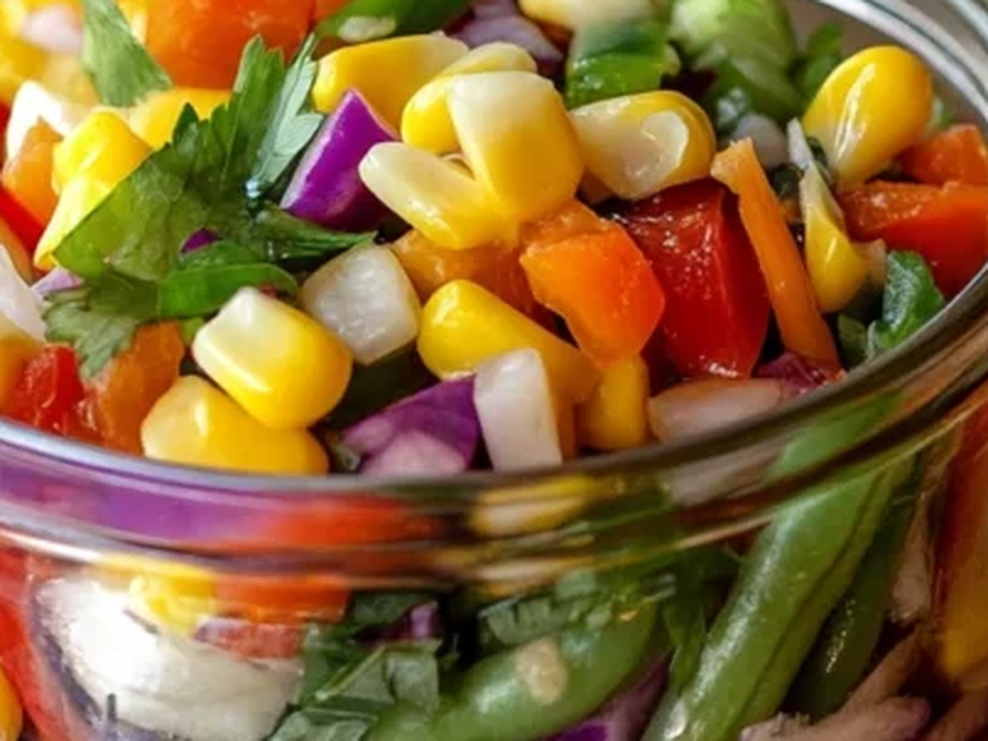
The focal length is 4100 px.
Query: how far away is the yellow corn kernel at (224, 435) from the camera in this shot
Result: approximately 10.7 inches
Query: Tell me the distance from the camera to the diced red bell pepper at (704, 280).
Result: approximately 11.0 inches
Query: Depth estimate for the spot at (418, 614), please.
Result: approximately 10.6 inches
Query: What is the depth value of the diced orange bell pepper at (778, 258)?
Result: approximately 11.1 inches
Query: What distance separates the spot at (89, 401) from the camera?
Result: approximately 11.0 inches
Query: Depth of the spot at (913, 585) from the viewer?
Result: approximately 11.1 inches
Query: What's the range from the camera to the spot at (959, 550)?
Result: approximately 11.3 inches
